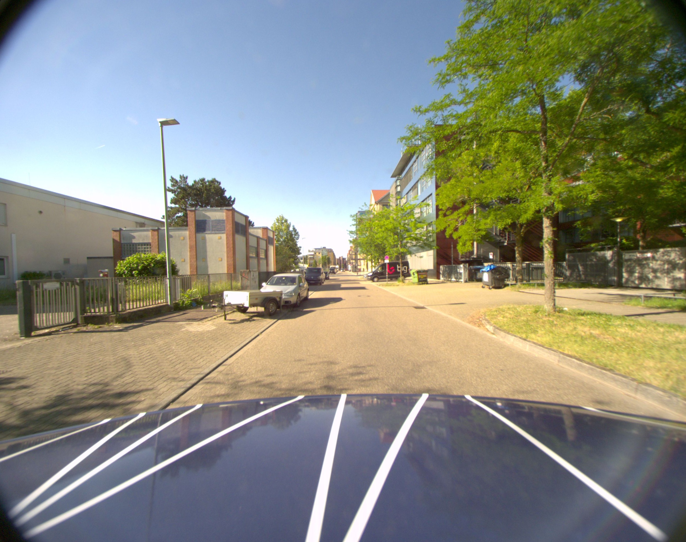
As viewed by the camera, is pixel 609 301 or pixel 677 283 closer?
pixel 609 301

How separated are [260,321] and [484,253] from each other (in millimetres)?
24697

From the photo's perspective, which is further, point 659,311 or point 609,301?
point 609,301

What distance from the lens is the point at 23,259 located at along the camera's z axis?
1752 centimetres

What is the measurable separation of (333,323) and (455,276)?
1901cm

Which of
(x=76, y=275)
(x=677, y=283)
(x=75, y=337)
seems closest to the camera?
(x=75, y=337)

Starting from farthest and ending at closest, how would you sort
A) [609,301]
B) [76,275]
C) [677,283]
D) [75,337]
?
[76,275]
[677,283]
[609,301]
[75,337]

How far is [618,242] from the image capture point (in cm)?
1509

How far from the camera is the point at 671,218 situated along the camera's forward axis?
541 inches

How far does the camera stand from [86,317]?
6.93 meters

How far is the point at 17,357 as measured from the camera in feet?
15.3

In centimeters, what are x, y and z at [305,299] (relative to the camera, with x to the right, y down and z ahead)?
(-209, 140, 1297)

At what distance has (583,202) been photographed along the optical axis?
12.1 meters

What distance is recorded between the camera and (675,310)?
7422 millimetres

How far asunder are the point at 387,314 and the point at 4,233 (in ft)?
86.8

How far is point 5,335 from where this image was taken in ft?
21.3

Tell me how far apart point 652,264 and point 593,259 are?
2865 mm

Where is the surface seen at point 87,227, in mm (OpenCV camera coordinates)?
(-23458, -4189, 22023)

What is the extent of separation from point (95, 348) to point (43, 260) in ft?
74.3

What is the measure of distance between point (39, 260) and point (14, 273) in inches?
67.1

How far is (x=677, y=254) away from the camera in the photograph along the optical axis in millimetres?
11688

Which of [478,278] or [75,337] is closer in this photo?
[75,337]

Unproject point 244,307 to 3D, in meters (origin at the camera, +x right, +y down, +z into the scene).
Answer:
(-3.21, 1.10, 7.77)
